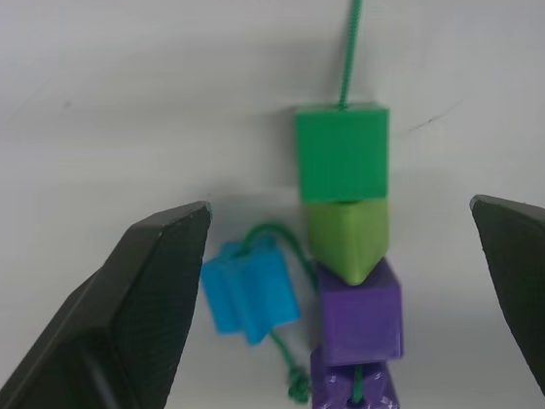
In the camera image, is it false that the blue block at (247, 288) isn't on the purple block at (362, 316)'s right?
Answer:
No
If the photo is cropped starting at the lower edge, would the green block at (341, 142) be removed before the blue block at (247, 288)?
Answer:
No
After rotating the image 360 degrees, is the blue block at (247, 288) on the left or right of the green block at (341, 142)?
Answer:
Left
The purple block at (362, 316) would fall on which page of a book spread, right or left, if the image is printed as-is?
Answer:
Right
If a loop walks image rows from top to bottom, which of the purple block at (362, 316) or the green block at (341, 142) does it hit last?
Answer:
The purple block
